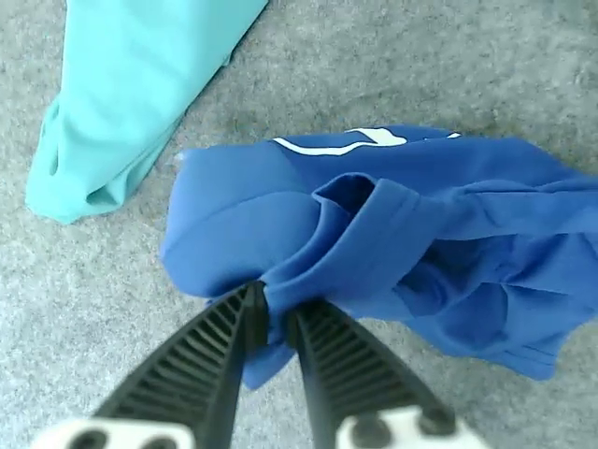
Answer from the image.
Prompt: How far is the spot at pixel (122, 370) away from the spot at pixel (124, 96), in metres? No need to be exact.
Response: Roughly 0.19 m.

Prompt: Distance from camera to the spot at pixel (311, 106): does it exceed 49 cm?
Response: no

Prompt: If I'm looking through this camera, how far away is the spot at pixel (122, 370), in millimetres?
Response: It's roughly 299 mm from the lens.

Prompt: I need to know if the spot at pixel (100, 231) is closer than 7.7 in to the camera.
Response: no

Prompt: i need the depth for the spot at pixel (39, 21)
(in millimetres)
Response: It's about 312 mm away.

